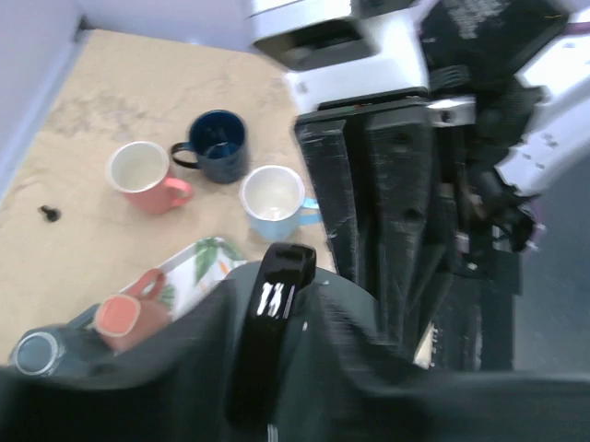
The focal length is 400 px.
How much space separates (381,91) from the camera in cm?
17.8

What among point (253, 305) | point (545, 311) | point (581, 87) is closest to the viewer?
point (253, 305)

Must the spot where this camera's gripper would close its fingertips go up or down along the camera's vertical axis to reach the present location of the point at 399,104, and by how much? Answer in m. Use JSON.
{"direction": "up", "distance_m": 0.075}

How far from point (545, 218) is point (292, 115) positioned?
0.453m

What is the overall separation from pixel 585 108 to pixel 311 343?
1.405 feet

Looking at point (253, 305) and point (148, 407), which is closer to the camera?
point (148, 407)

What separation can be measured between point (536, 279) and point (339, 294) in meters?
0.555

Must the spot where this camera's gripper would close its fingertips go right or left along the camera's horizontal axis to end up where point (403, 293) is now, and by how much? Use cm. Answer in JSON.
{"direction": "right", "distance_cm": 5.5}

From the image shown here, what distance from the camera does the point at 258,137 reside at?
0.689 meters

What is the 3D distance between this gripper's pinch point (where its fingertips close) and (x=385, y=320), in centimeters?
5.6

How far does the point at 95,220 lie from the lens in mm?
623

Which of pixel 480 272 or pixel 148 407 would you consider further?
pixel 480 272

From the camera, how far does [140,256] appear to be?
0.601 metres

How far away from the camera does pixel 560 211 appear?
0.637 metres

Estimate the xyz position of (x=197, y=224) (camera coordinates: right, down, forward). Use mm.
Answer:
(-154, 5, 624)

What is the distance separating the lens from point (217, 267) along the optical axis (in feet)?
1.946

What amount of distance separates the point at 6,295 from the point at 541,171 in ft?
2.400

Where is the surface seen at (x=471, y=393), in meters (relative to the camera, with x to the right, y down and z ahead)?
(0.014, 0.014, 0.032)

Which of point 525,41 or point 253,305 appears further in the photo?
point 525,41

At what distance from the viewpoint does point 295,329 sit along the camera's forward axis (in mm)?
122

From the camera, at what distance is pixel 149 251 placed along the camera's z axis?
0.604m

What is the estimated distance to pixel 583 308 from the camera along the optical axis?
0.575 meters

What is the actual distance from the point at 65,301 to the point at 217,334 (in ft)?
1.883

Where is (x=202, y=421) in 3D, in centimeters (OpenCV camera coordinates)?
(-2.0, 4.3, 8.5)

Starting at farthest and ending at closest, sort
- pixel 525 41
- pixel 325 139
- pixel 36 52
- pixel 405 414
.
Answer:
pixel 36 52, pixel 525 41, pixel 325 139, pixel 405 414

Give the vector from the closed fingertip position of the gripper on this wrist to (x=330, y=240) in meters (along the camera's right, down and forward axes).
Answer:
(0.025, -0.016, 0.038)

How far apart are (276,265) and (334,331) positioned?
0.156 feet
